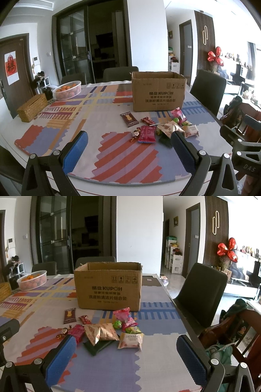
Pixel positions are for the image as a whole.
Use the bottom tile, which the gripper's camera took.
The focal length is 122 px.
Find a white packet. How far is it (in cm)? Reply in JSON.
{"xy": [130, 340], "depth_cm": 28.7}
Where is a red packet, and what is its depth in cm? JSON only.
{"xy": [77, 332], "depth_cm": 31.9}
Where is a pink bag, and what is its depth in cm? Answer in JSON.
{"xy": [126, 318], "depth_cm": 36.0}
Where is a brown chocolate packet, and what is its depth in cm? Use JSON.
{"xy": [69, 315], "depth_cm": 39.9}
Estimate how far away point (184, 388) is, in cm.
17.8
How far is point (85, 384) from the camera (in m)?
0.196
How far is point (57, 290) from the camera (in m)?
0.619
